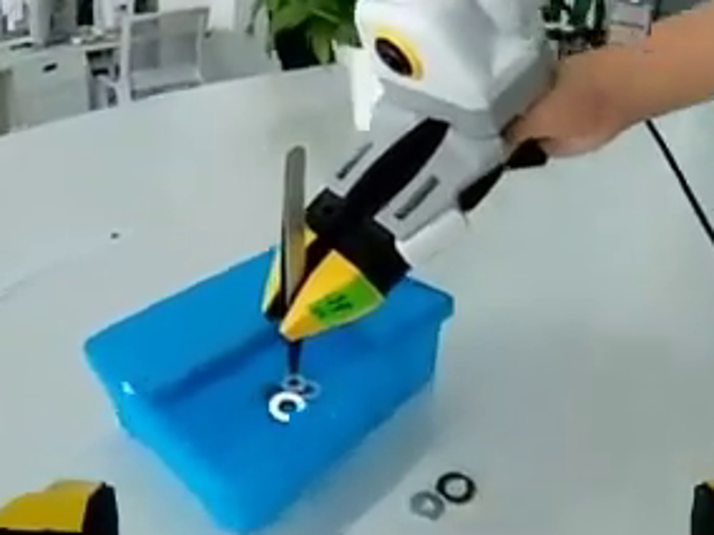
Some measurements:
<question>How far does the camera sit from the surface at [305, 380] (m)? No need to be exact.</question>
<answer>I'd say 0.30 meters.</answer>
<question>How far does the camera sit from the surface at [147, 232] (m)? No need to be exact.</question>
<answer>I'd say 0.47 meters.</answer>
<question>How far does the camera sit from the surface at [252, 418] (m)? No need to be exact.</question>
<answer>I'd say 0.28 meters.</answer>
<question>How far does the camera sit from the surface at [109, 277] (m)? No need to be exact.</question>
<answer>I'd say 0.40 meters.</answer>
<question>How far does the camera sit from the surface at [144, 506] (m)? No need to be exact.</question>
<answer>I'd say 0.22 meters.</answer>
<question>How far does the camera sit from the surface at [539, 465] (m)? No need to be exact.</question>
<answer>I'd say 0.25 meters.</answer>
